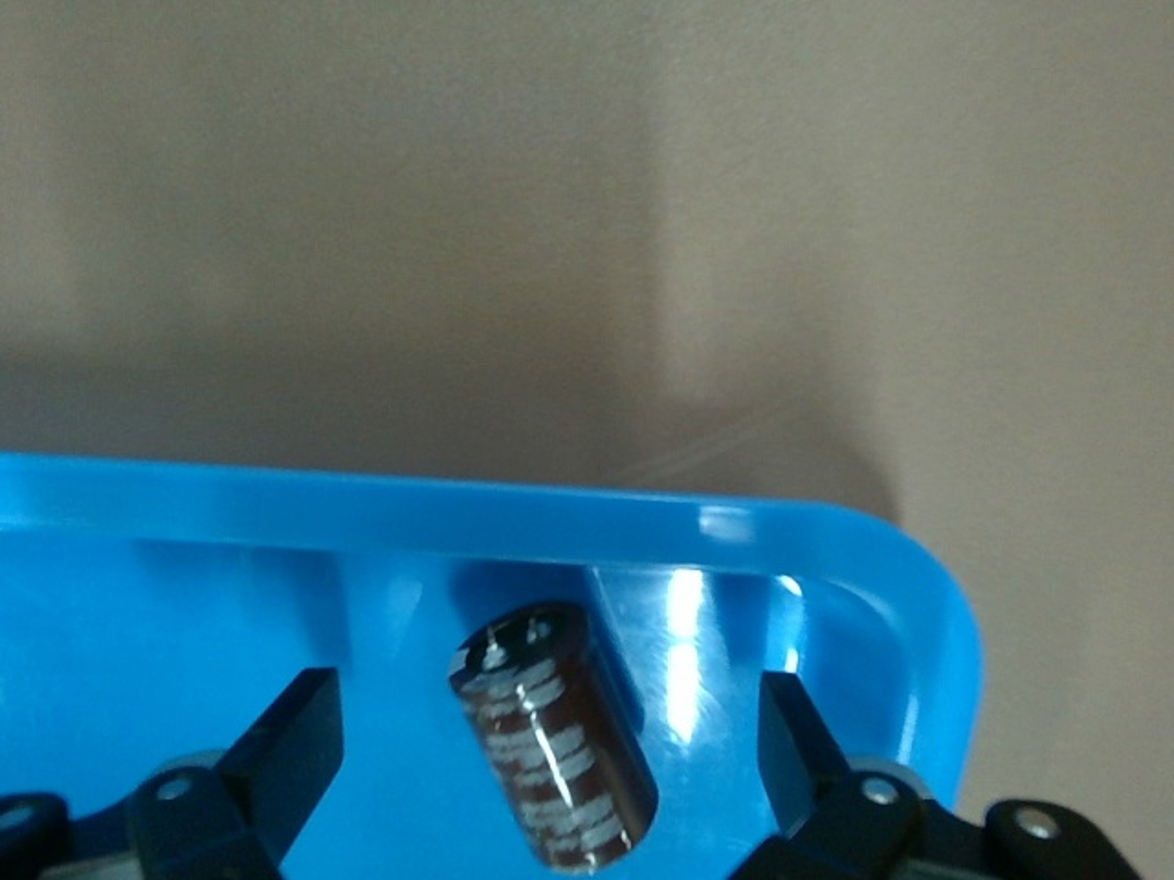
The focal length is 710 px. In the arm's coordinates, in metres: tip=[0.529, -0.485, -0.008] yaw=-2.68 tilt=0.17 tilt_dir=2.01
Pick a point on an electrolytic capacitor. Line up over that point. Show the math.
Electrolytic capacitor: at (527, 677)
Spot straight below the gripper: (548, 716)
Offset right in the image ≈ -0.001 m
Offset up in the image ≈ 0.026 m
Image right, in the arm's axes = (cos(yaw), sin(yaw)) = (cos(-2.68), sin(-2.68)) = (-0.895, -0.445)
Image up, in the arm's axes = (-sin(yaw), cos(yaw)) = (0.445, -0.895)
Move = offset right × image right + offset up × image up = -0.001 × (-0.895, -0.445) + 0.026 × (0.445, -0.895) = (0.012, -0.023) m
New position = tip + move = (0.529, -0.485) + (0.012, -0.023) = (0.541, -0.508) m
Length of the move = √(0.012² + (-0.023)²) = 0.026 m
Lined up before the move (within 0.02 m)? 0.026 ≥ 0.02, so no
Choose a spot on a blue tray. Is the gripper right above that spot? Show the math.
Blue tray: at (169, 591)
Spot straight below the gripper: (548, 716)
Offset right in the image ≈ -0.081 m
Offset up in the image ≈ 0.034 m
Image right, in the arm's axes = (cos(yaw), sin(yaw)) = (cos(-2.68), sin(-2.68)) = (-0.895, -0.445)
Image up, in the arm's axes = (-sin(yaw), cos(yaw)) = (0.445, -0.895)
Move = offset right × image right + offset up × image up = -0.081 × (-0.895, -0.445) + 0.034 × (0.445, -0.895) = (0.088, 0.006) m
New position = tip + move = (0.529, -0.485) + (0.088, 0.006) = (0.617, -0.479) m
Length of the move = √(0.088² + 0.006²) = 0.088 m
Lined up (within 0.02 m)? 0.088 ≥ 0.02, so no
